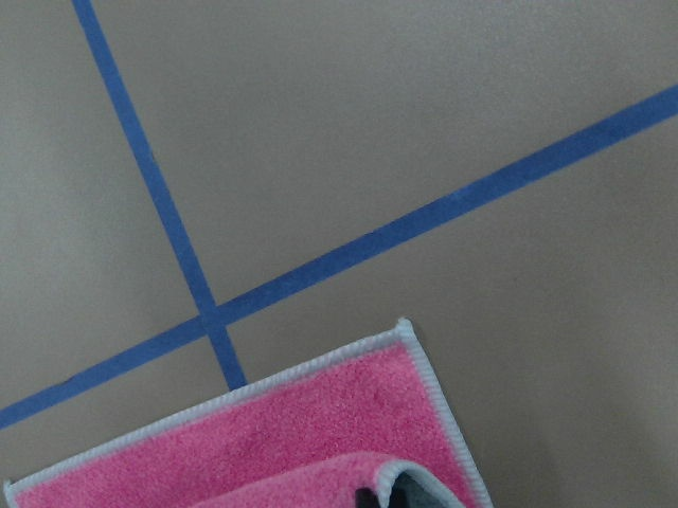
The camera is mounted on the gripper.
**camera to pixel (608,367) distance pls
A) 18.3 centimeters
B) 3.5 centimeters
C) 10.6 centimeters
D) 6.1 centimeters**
A

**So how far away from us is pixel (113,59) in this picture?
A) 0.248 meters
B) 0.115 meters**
A

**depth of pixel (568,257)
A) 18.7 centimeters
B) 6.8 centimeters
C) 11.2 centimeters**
A

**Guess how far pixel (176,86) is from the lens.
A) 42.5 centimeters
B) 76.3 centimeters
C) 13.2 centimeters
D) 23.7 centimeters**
D

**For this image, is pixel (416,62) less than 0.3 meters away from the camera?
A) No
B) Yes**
B

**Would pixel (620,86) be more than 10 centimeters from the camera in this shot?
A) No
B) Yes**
B

